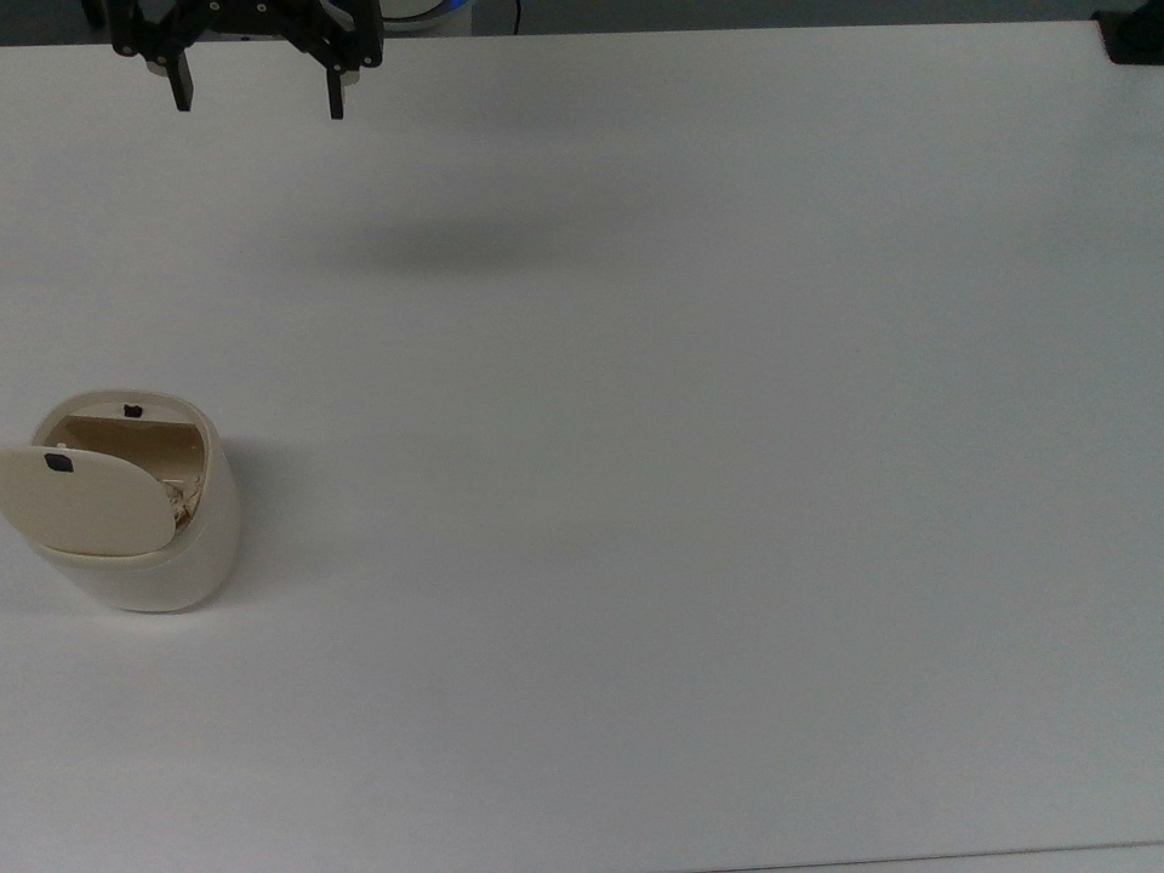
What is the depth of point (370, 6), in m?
0.59
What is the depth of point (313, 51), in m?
0.61
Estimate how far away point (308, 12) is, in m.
0.62
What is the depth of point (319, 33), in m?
0.61
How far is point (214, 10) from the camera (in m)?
0.58
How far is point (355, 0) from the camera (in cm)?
58.2
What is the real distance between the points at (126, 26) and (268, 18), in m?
0.08
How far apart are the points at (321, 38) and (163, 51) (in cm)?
9.2
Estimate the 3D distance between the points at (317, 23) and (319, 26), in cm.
0.2
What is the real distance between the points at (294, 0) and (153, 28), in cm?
9.4
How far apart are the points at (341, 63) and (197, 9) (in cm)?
8.4
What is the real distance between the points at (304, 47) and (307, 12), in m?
0.03
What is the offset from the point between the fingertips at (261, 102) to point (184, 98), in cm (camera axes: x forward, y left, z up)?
-1.5, 4.3, -0.3
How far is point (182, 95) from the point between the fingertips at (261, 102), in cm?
4.7
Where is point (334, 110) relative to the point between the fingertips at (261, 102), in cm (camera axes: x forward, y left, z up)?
-0.9, -4.6, -0.8
